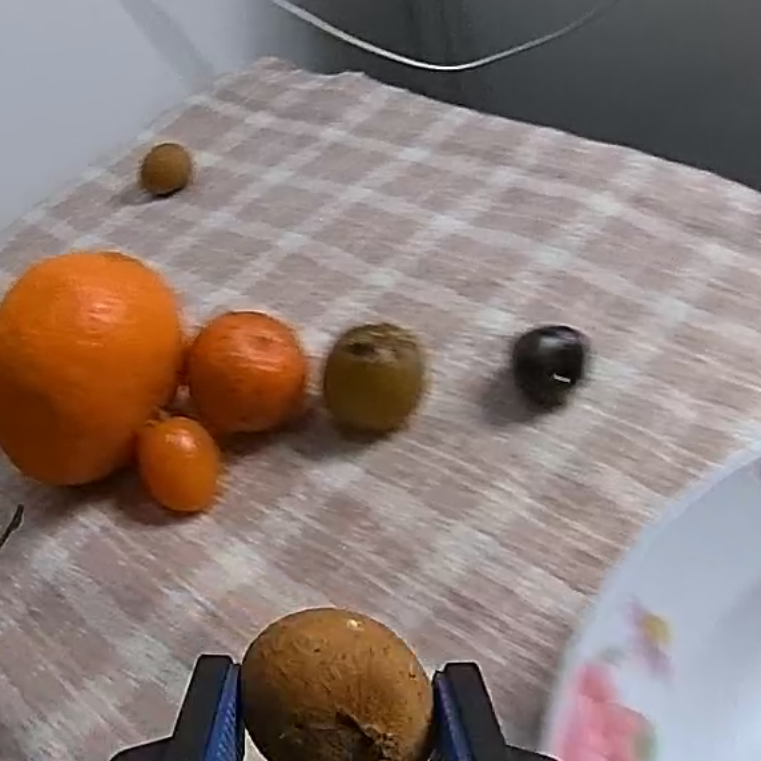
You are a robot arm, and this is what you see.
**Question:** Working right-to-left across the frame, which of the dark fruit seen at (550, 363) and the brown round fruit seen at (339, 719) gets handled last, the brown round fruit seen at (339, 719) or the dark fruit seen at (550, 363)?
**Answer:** the brown round fruit

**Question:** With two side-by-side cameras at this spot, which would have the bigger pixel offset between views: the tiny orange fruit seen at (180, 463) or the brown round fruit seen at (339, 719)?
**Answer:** the brown round fruit

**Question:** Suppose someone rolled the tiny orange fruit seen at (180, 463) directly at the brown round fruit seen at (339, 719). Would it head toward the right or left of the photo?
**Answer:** right

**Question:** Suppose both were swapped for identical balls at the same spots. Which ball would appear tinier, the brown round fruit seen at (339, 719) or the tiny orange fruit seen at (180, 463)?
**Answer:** the tiny orange fruit

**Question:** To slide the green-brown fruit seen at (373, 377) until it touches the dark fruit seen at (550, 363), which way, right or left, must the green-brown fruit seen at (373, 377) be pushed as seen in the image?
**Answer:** right

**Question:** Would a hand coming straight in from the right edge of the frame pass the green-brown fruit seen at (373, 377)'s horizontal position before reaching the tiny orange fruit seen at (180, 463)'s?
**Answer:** yes

